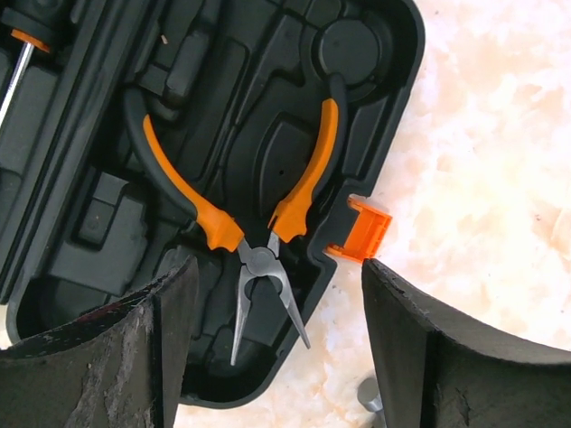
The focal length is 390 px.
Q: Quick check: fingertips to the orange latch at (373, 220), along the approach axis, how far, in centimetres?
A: 7.3cm
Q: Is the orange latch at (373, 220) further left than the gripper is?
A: no
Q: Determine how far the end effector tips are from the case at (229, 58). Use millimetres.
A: 110mm
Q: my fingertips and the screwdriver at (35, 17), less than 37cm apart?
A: yes
